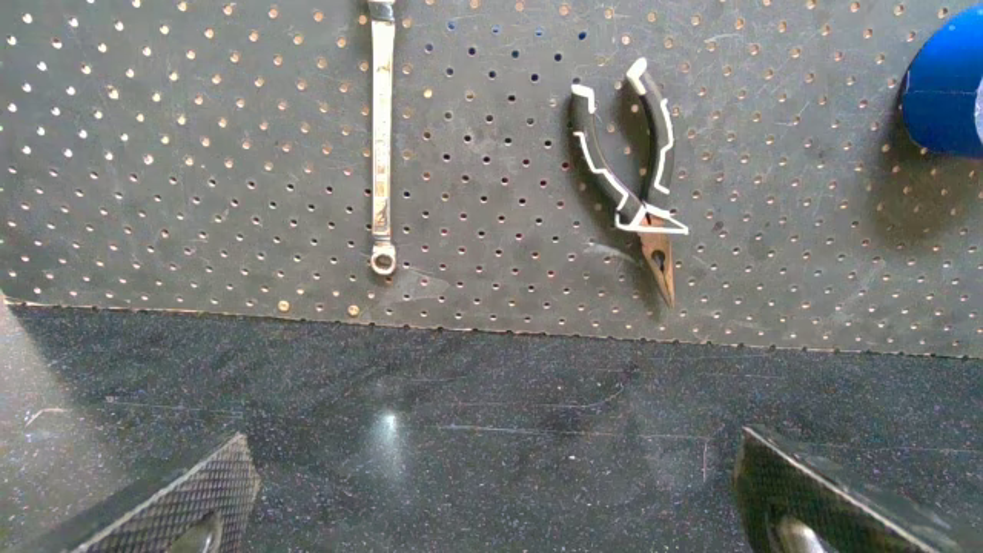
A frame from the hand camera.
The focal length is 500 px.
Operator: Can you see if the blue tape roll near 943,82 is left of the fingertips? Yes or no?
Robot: No.
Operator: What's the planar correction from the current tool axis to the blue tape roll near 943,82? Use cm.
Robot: 25.0cm to the right and 4.8cm up.
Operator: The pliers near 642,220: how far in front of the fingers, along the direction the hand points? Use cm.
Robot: 24.3cm.
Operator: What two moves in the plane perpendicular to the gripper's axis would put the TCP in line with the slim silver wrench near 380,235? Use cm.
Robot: 8.6cm to the left and 5.4cm down.
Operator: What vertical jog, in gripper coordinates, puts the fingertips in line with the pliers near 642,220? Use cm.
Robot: 3.7cm down.
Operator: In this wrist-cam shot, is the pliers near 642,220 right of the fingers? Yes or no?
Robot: Yes.
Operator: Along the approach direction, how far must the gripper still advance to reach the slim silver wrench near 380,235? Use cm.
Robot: 24.6cm.
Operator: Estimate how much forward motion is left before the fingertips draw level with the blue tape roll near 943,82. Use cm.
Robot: 25.1cm.
